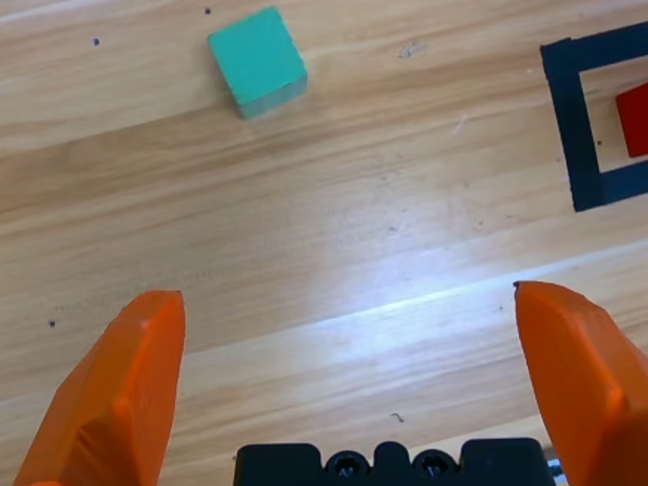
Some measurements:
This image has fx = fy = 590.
I want to know how far the bare tabletop seen at <332, 227> is from the camera.
0.352 m
Roughly how far is the bare tabletop seen at <332, 227> from the surface at <184, 471> in the actual scene?
0.175 m
How far back from the lens is the surface at <620, 452>?
0.096 m
What's the depth of the surface at <159, 166> in this frame?
0.345 m
